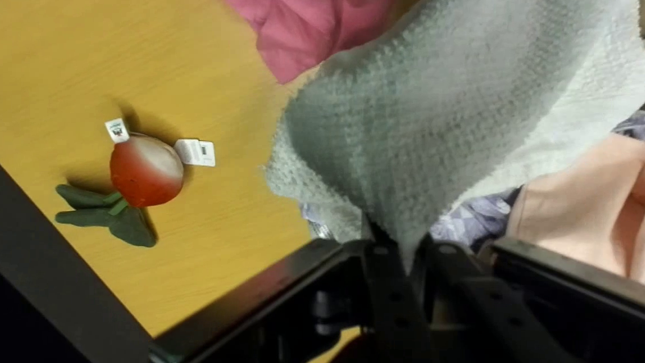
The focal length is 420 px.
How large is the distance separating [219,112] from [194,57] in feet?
0.208

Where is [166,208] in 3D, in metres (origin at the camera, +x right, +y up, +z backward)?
(-0.206, -0.035, -0.550)

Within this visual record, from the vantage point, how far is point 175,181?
475 mm

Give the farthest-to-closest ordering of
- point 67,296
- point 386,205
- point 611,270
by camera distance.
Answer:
point 67,296 → point 611,270 → point 386,205

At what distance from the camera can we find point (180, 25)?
0.429m

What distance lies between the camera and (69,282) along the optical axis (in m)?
1.791

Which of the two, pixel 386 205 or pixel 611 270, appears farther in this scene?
pixel 611 270

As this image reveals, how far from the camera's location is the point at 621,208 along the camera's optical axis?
0.893ft

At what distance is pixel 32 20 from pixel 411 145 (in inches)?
19.03

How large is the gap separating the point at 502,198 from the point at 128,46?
15.69 inches

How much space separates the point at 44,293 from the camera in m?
1.855

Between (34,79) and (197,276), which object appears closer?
(34,79)

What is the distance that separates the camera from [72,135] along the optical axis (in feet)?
1.680

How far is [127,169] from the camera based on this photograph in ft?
1.479

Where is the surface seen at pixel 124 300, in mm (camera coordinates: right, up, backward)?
(-313, -188, -655)

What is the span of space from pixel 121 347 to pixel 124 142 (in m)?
1.896

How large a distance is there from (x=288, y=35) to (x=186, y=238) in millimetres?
322

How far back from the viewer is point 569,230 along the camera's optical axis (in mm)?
271

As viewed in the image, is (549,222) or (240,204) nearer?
(549,222)

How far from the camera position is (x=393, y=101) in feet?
0.467

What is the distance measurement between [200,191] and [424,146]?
43.4cm

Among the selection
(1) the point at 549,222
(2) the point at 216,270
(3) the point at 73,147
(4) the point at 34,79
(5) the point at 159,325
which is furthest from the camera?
(5) the point at 159,325

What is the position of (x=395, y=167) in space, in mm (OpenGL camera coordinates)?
(24, 5, -140)
